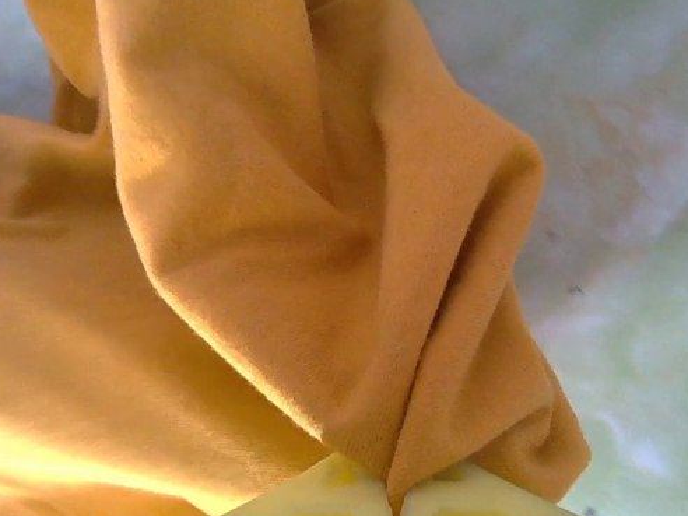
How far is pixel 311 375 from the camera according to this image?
0.319 feet

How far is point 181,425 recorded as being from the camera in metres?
0.137

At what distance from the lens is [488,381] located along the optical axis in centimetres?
9.5

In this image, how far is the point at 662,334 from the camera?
0.528ft

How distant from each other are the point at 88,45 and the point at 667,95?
213mm

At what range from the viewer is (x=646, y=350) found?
16.2 cm

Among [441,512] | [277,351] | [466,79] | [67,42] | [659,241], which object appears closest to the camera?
[441,512]

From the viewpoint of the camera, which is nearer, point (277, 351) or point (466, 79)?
point (277, 351)

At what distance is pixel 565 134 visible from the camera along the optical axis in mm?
173

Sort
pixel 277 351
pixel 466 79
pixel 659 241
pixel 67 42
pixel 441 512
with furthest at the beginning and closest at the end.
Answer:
pixel 67 42 → pixel 466 79 → pixel 659 241 → pixel 277 351 → pixel 441 512

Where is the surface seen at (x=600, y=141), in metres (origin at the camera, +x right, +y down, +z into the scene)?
(0.082, -0.037, 0.169)

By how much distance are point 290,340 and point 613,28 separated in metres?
0.147

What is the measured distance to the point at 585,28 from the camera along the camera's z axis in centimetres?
17.1

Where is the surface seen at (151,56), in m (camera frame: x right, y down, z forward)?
(-0.041, -0.043, 0.120)

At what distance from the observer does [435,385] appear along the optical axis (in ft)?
0.282

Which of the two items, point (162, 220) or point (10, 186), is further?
point (10, 186)

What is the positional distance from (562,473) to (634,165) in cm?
10.1

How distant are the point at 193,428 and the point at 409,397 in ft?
0.234

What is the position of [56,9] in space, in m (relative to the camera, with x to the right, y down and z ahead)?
(-0.114, -0.099, 0.226)

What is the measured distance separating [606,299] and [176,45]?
14.1 cm

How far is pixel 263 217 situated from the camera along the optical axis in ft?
0.393

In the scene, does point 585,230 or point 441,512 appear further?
point 585,230

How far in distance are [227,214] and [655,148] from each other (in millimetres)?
133
